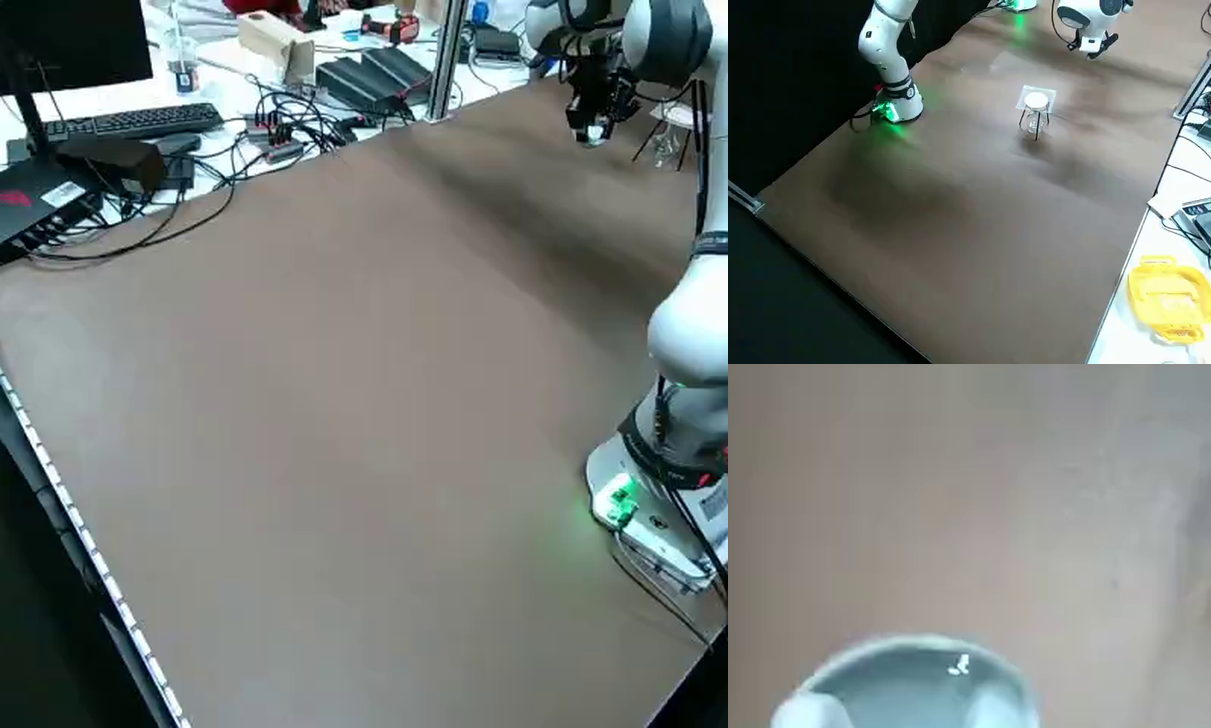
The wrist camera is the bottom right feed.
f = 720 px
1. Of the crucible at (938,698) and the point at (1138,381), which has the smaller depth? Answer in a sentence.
Pretty sure it's the crucible at (938,698).
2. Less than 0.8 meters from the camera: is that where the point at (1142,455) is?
yep
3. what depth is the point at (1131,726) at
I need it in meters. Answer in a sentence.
I'd say 0.427 meters.
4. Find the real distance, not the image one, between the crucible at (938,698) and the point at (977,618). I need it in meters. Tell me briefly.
Close to 0.184 meters.
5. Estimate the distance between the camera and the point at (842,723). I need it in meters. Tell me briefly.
Estimated at 0.148 meters.
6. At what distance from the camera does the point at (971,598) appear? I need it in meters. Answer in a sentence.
That's 0.355 meters.
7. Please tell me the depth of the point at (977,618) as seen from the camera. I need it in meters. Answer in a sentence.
Its depth is about 0.362 meters.
